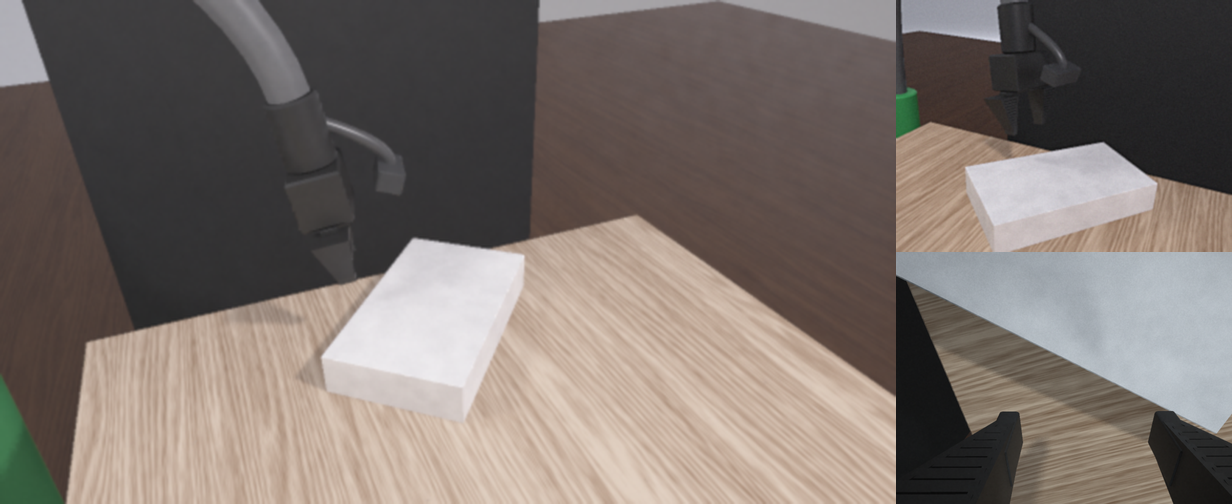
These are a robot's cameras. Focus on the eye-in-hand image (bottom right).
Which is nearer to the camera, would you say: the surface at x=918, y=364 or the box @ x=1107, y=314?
box @ x=1107, y=314
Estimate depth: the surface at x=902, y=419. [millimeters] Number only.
561
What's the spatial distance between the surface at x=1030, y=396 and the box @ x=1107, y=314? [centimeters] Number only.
10.2
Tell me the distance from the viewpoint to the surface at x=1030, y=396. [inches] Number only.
7.5
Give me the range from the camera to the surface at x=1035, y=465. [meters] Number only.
0.211
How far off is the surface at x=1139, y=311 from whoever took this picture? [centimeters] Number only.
12.7
